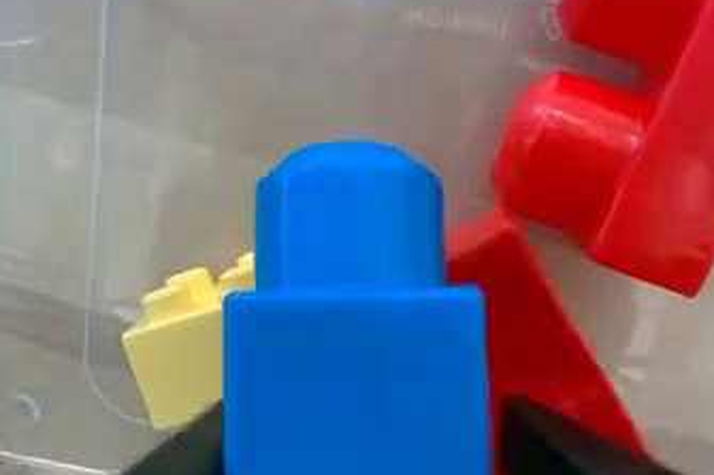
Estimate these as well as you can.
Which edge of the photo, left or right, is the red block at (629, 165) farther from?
Left.
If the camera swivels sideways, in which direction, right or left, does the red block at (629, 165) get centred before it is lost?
Right.
